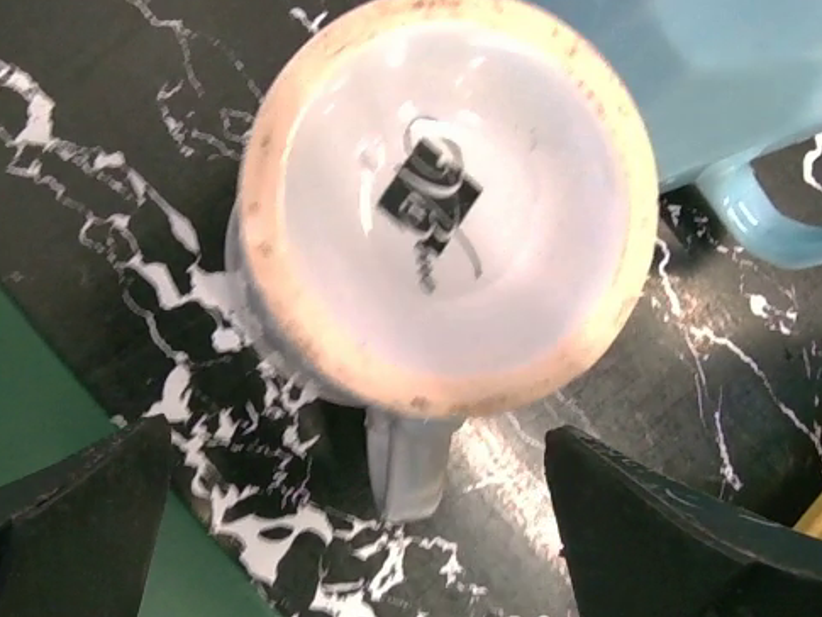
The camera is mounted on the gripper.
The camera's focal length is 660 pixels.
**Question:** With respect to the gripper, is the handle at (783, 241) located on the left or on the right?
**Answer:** right

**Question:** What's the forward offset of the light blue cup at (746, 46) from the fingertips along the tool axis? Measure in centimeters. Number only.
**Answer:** 3.1

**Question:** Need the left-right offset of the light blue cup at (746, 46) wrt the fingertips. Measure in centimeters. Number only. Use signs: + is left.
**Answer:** -6.6

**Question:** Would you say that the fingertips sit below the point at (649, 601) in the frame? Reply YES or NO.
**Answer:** NO

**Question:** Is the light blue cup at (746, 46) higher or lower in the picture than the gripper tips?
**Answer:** higher

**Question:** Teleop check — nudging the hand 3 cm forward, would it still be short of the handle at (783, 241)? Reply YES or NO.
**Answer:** YES

